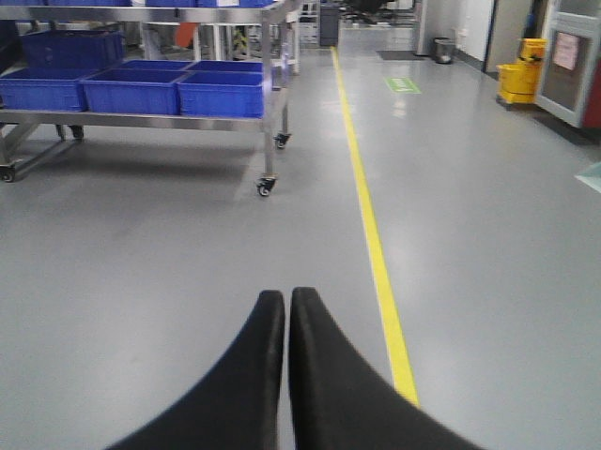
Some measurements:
What's the depth to the surface at (21, 256), in m? Leave out the unit.
1.81
Farther one, the surface at (53, 52) or the surface at (316, 154)?
surface at (316, 154)
Measure how far the surface at (71, 96) and the surface at (174, 68) are from each other. Measure in m. Leave out the unit.
0.58
What is the depth value of the surface at (26, 44), in m? Leave out the unit.
2.45
Work out how far the surface at (71, 96) is from the camera's viewpoint. Measure in m. Leave out the unit.
2.25
the depth at the surface at (267, 133), in m? Leave out the unit.
2.21
